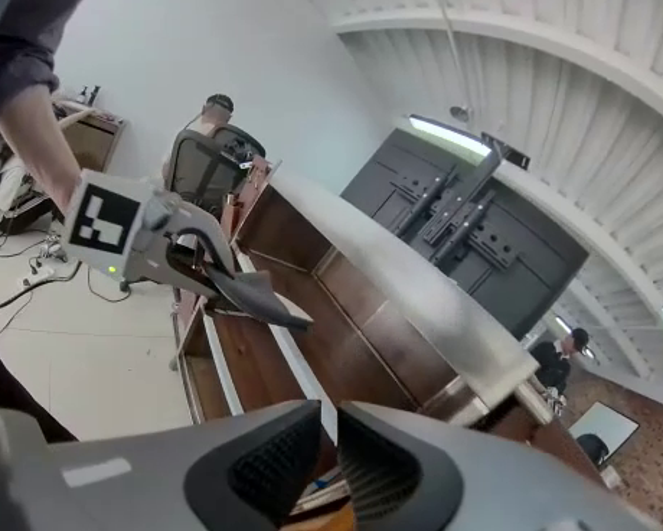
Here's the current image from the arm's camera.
What's the camera depth reading for the held slipper at (235, 293)?
0.240 m.
Tell me the distance between the camera and point (323, 110).
2.357 m.
Report the depth value at point (385, 352).
0.716 m.
Report the point-to-point distance between point (235, 170) and the held slipper at (235, 293).
0.932 m.
